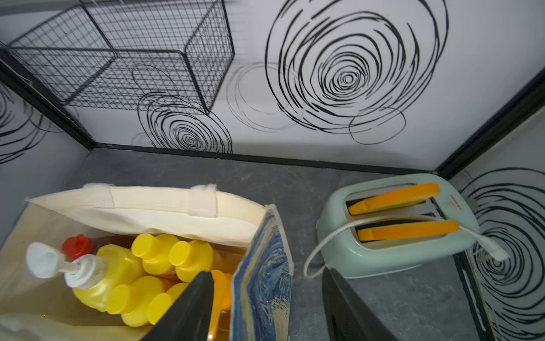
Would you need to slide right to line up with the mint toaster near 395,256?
Yes.
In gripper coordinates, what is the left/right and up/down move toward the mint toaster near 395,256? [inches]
7.5 inches right, then 5.8 inches down.
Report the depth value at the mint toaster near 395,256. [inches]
11.1 inches.
